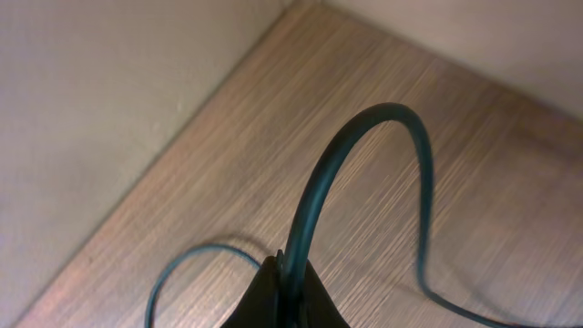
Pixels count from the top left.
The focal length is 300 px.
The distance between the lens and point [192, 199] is 320 mm.
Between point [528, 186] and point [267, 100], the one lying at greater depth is point [267, 100].
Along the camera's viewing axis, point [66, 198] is 285 mm out.
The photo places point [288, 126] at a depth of 325 mm.
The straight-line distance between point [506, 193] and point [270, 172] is 223 mm.
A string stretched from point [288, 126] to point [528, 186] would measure 233 mm.
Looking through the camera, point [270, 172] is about 313 mm away.
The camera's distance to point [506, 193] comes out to 264 mm.
